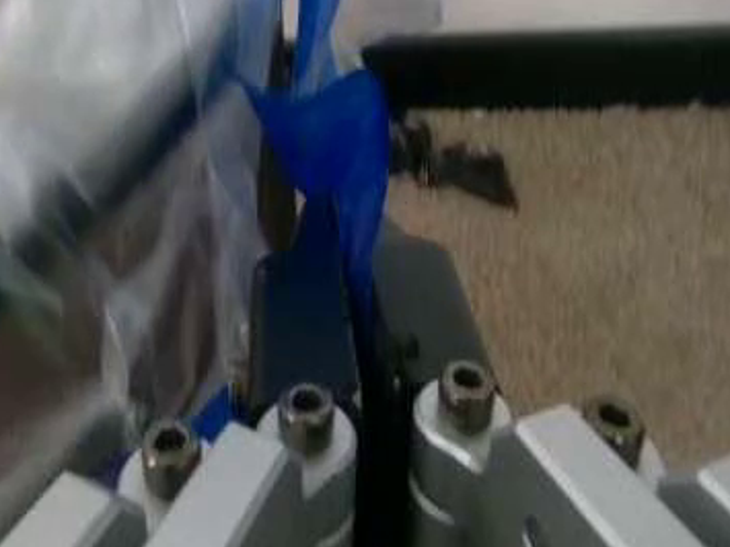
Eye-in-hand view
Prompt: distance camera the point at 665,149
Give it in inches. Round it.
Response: 20in

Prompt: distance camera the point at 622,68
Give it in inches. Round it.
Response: 20in

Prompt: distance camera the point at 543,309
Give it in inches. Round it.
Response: 17in

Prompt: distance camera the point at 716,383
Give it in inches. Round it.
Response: 16in

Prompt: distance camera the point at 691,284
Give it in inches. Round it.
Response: 17in

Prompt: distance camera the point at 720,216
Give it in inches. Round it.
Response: 18in

